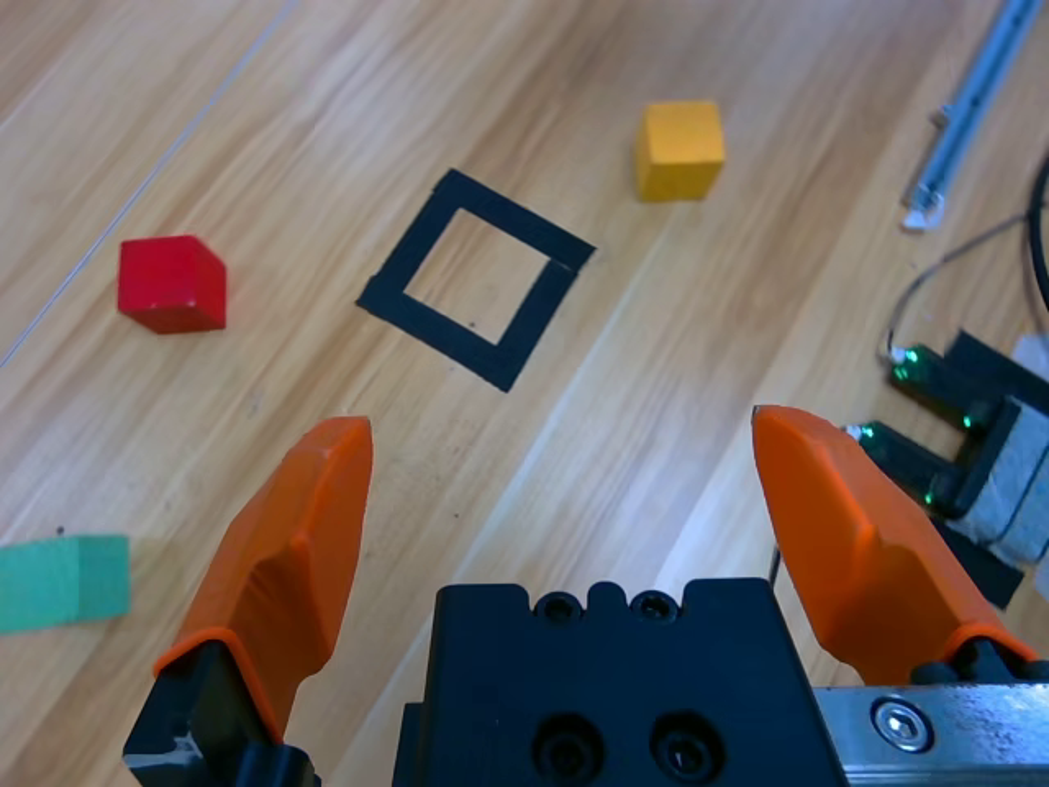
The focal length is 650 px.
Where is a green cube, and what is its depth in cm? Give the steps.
Location: (64, 581)
Endpoints: (57, 537), (69, 622)
Size in pixels = sqrt((69 - 57)^2 + (622 - 537)^2) = 86 px
Physical size: about 4.0 cm
Distance = focal length * physical size / size in pixels = 650 * 4.0 / 86 = 30.2 cm
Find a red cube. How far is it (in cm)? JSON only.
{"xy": [172, 284], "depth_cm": 33.1}
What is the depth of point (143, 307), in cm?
32.9
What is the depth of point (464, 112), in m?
0.398
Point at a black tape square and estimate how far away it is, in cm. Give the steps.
Location: (522, 215)
Endpoints: (405, 233), (549, 321)
Size in pixels = sqrt((549 - 405)^2 + (321 - 233)^2) = 169 px
Physical size: about 10.1 cm
Distance = focal length * physical size / size in pixels = 650 * 10.1 / 169 = 38.8 cm
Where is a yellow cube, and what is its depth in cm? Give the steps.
Location: (681, 148)
Endpoints: (680, 102), (680, 200)
Size in pixels = 200 - 102 = 98 px
Physical size: about 5.3 cm
Distance = focal length * physical size / size in pixels = 650 * 5.3 / 98 = 35.2 cm
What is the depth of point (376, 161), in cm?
39.1
